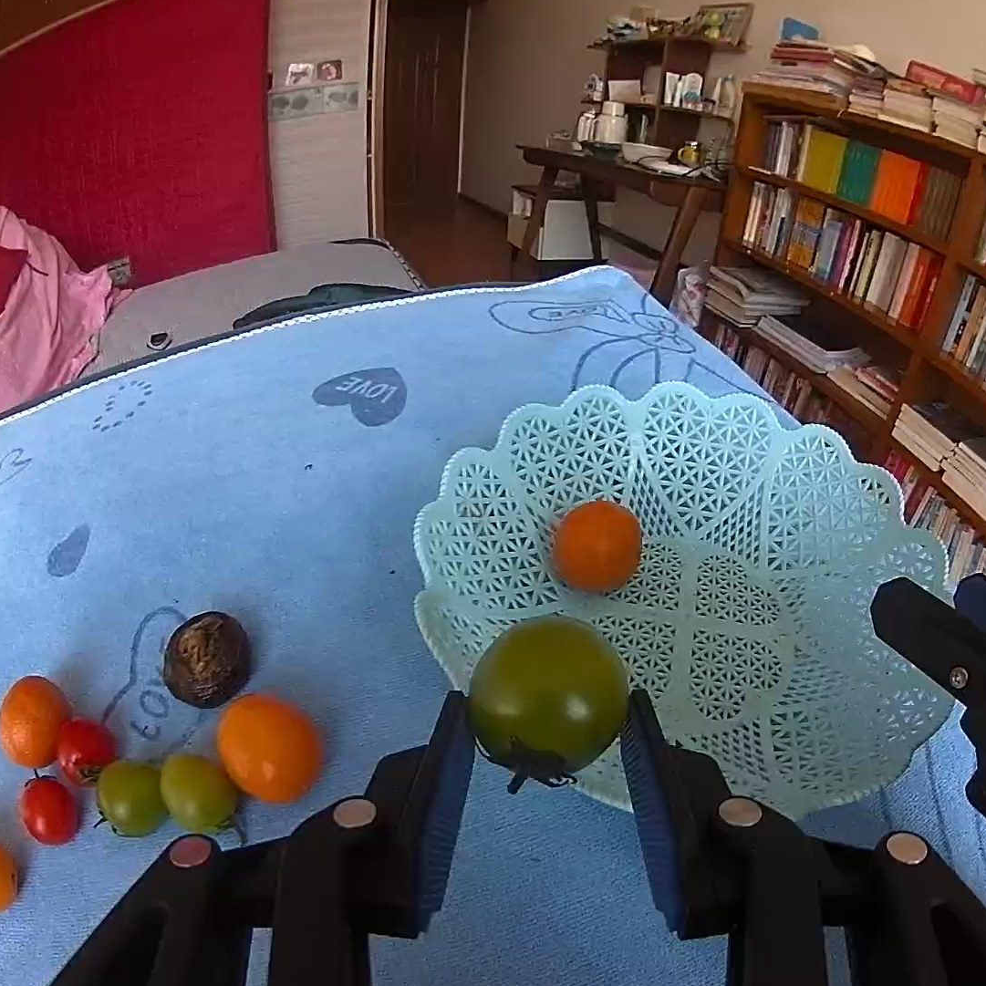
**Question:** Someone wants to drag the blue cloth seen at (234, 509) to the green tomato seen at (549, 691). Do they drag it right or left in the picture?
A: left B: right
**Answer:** B

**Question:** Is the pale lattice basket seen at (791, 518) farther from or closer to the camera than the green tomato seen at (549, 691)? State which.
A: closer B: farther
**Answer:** B

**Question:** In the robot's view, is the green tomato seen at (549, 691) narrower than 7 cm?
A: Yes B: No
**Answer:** A

